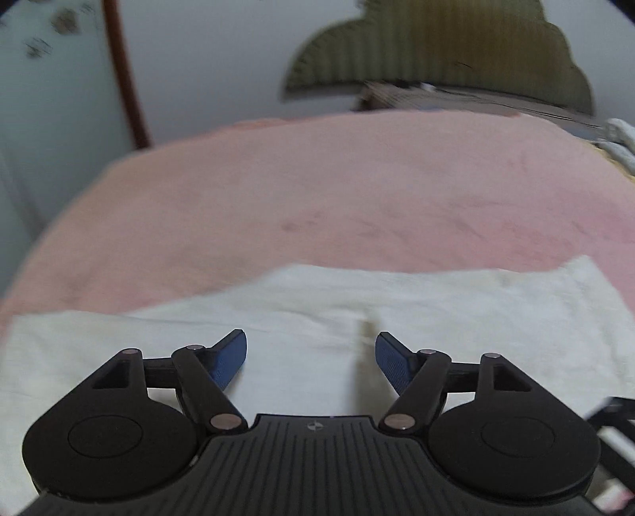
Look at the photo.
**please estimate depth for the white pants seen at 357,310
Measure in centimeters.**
roughly 18.6 centimeters

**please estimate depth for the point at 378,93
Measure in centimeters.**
roughly 112.8 centimeters

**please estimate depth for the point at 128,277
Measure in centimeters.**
roughly 25.9 centimeters

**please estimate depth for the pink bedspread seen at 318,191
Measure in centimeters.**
roughly 35.9 centimeters

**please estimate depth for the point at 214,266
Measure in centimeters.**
roughly 26.5 centimeters

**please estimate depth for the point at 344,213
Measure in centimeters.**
roughly 31.9 centimeters

